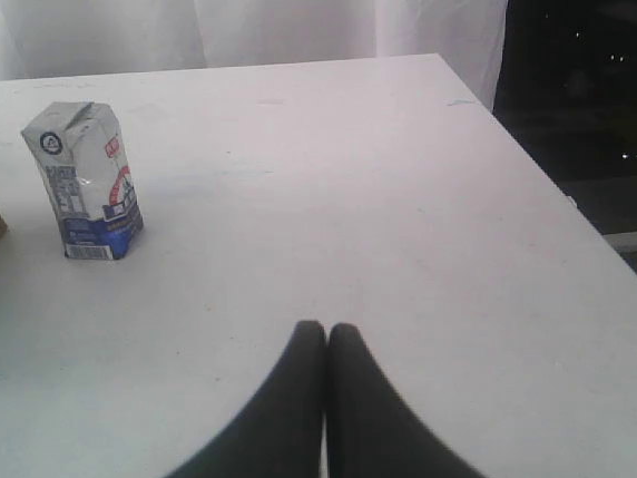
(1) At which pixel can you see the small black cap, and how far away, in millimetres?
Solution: Not visible.
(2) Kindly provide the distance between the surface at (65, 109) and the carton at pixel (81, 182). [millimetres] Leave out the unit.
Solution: 49
